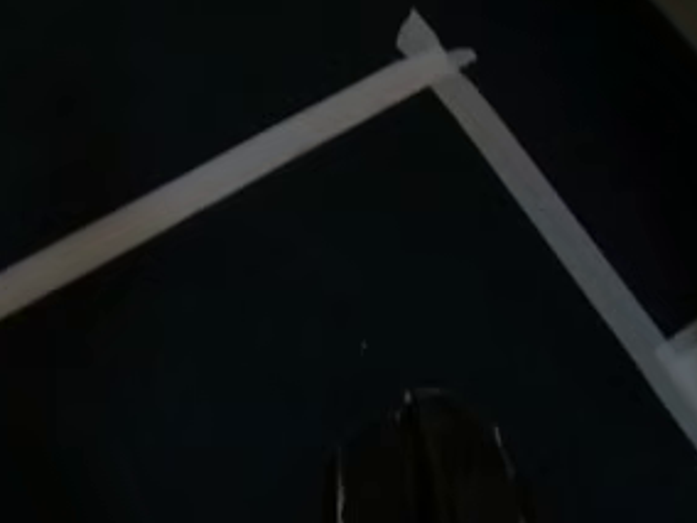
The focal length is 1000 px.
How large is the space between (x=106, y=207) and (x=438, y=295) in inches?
6.83

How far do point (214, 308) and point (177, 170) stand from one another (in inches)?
3.03

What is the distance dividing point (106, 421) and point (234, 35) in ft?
0.712

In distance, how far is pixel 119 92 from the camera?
1.708ft

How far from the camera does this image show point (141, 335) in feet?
1.571

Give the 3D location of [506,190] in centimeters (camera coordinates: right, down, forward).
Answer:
(8.1, -3.7, 51.2)

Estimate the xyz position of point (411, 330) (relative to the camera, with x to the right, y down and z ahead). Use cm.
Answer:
(3.0, 3.3, 48.4)

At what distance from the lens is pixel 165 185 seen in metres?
0.504

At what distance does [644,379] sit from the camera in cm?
48.3

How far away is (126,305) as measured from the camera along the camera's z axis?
1.585ft

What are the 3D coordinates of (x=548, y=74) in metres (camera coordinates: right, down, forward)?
(0.108, -0.102, 0.537)

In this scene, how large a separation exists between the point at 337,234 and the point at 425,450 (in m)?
0.413

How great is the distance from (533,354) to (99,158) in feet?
0.793

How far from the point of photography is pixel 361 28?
0.541 metres

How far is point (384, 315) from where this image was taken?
1.594 ft

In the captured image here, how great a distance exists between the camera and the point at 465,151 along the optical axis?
0.518 m

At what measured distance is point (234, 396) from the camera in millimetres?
471

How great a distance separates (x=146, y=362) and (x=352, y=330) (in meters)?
0.101
